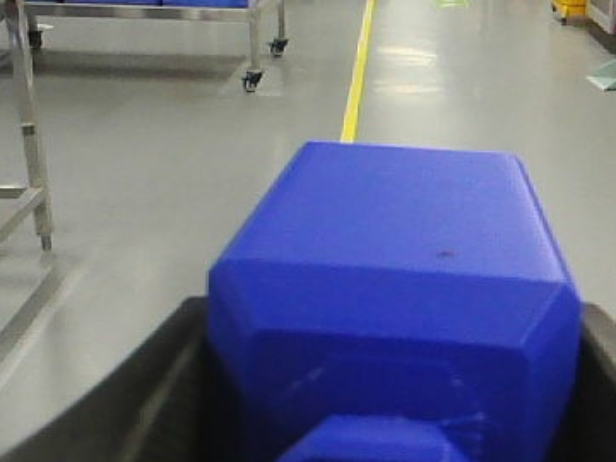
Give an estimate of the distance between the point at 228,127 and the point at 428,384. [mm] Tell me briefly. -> The 3D distance between the point at 228,127 and the point at 428,384 comes to 3511 mm.
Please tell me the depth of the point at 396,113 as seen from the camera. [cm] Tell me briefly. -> From the lens, the point at 396,113 is about 369.9 cm away.
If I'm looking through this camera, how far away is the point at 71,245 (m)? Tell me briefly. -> The point at 71,245 appears at a camera distance of 2.572 m.
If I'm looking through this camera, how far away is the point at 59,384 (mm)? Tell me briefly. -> Looking through the camera, the point at 59,384 is about 1950 mm away.
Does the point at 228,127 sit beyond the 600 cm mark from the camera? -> no
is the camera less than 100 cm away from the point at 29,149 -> no
